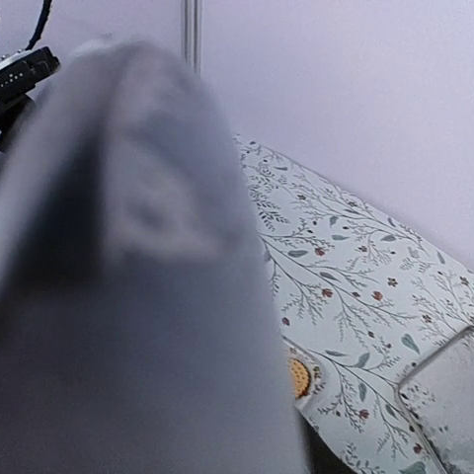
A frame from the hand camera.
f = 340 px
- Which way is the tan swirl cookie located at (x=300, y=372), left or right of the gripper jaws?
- right
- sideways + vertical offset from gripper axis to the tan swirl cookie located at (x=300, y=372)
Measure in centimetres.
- right: 10.2 cm and down: 17.9 cm
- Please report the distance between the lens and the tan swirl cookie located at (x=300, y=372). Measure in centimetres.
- 32.1 cm
